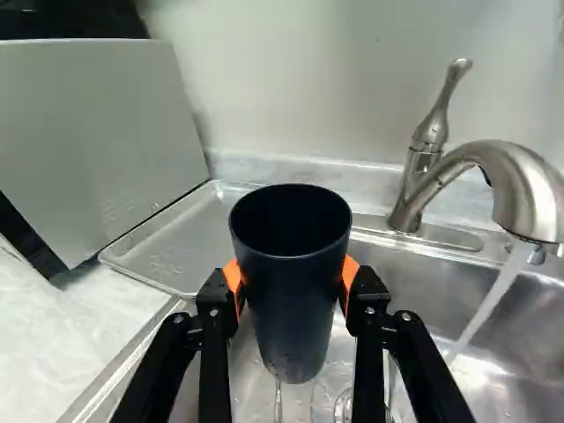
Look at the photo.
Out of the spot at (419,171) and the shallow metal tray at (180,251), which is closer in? The spot at (419,171).
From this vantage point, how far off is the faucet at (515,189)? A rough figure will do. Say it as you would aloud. Fifteen centimetres.
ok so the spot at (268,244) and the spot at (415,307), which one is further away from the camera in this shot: The spot at (415,307).
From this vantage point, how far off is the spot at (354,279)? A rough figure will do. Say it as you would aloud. Fourteen centimetres.
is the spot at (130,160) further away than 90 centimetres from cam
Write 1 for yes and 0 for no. 0
